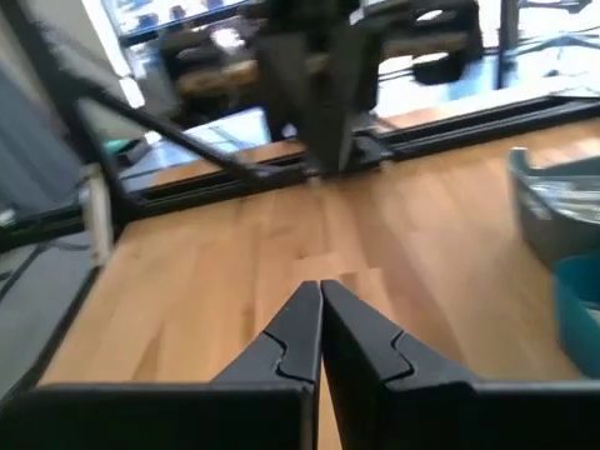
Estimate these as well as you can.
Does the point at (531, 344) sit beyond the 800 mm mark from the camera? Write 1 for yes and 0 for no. 0
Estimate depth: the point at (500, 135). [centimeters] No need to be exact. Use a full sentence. The point at (500, 135) sits 60 cm from the camera.
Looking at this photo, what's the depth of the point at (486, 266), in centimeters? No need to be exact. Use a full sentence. In this image, the depth of the point at (486, 266) is roughly 40 cm.
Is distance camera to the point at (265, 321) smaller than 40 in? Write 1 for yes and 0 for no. 1
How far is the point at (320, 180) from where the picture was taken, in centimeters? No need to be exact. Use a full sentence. The point at (320, 180) lies at roughly 62 cm from the camera.
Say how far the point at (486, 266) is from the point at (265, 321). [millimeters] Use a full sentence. The actual distance between the point at (486, 266) and the point at (265, 321) is close to 223 mm.
